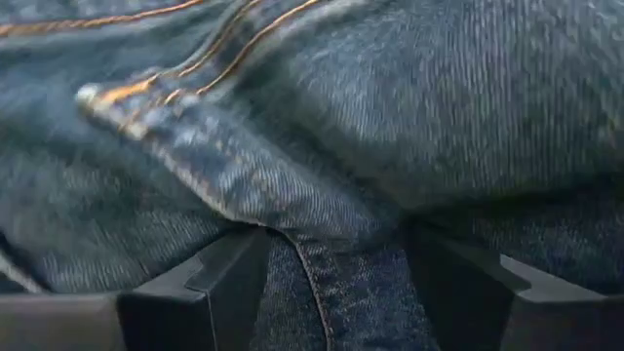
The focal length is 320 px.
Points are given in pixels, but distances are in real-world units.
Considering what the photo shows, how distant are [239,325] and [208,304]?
2.2 cm

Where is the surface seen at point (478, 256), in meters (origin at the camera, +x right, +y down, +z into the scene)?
(0.039, 0.019, 0.074)

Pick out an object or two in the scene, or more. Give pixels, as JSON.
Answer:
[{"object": "jeans", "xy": [340, 127]}]

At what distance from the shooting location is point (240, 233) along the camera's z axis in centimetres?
8.8

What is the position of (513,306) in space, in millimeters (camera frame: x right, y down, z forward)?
(38, 24, 59)

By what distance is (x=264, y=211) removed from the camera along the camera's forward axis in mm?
89

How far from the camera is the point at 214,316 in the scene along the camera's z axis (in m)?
0.060

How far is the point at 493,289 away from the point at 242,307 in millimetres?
56

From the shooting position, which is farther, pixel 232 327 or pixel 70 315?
pixel 232 327

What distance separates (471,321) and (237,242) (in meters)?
0.058

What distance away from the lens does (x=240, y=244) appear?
8.0 centimetres

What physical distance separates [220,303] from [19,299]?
33 mm

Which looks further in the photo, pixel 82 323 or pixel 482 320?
pixel 482 320

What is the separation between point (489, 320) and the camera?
0.065m

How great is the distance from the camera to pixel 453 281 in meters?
0.077

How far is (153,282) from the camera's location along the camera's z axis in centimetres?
6.1

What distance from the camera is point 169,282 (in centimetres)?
6.1
